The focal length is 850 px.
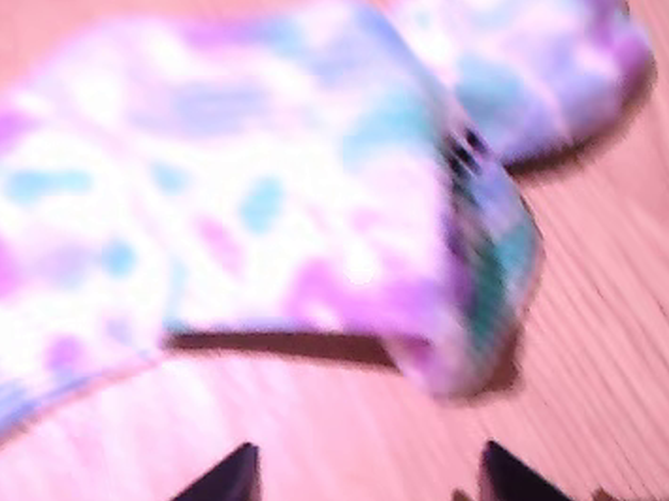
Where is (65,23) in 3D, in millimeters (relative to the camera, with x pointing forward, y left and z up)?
(279, 86, 72)

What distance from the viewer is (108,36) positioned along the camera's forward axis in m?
0.244

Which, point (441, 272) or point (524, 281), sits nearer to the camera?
point (441, 272)

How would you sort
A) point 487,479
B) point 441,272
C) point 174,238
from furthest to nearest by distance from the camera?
point 174,238, point 441,272, point 487,479

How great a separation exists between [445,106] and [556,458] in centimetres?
10.4

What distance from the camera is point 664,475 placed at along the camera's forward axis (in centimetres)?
23.3

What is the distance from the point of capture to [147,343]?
0.819ft

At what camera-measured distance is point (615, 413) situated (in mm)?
238

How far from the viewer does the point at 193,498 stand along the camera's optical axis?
4.28 inches

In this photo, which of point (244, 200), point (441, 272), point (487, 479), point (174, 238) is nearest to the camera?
point (487, 479)

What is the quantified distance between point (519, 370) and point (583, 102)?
3.01 inches

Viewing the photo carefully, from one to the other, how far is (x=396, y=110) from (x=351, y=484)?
109 mm

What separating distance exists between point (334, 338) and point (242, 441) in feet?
0.130

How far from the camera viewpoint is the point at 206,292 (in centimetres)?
21.0

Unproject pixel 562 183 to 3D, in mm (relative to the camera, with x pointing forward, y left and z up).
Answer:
(256, -68, 20)

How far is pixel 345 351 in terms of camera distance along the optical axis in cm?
24.7

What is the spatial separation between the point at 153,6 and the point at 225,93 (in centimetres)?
8.8

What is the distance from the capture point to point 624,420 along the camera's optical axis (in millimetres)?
237

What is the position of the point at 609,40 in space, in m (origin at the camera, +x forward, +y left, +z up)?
(0.239, -0.076, 0.058)

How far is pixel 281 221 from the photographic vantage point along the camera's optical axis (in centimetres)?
19.7

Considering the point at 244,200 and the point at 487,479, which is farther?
the point at 244,200

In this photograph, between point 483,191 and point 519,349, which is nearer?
point 483,191

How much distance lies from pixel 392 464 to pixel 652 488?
72 millimetres
